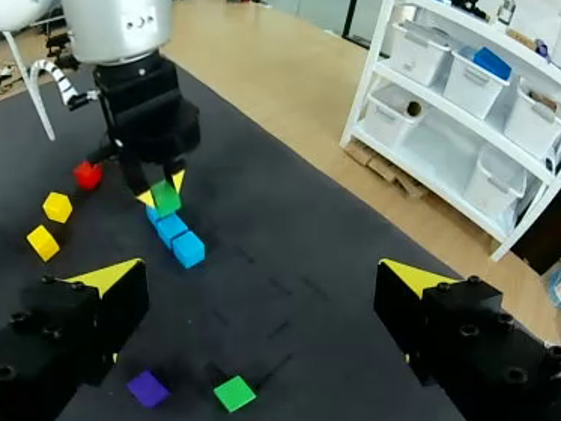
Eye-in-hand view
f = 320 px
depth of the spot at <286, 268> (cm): 42.2
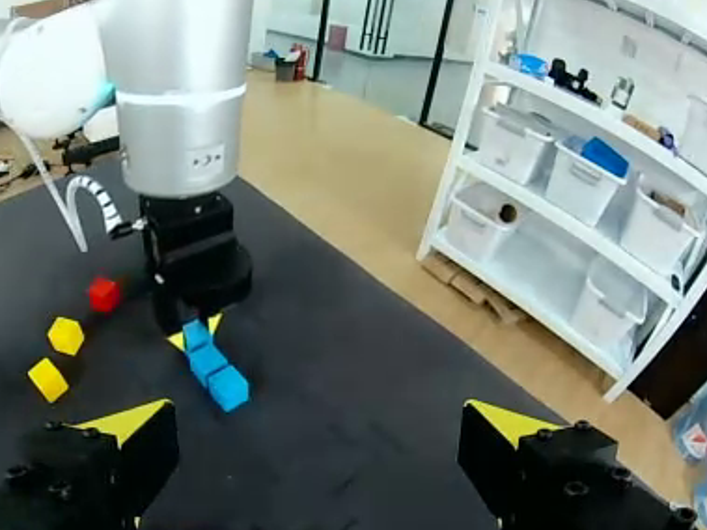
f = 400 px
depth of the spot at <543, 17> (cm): 140.5
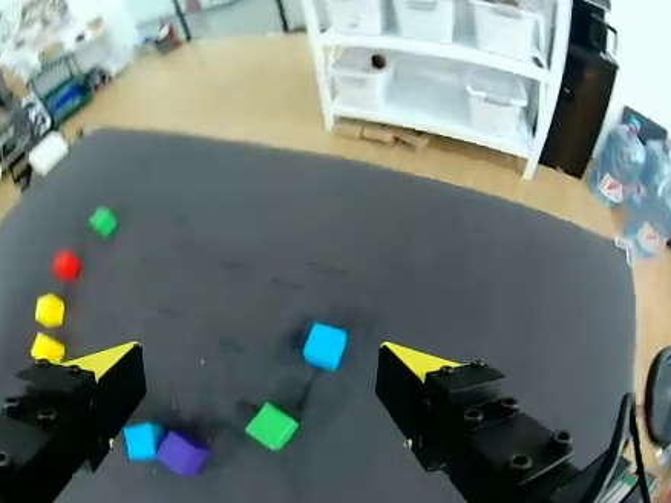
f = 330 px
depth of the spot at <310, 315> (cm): 32.3
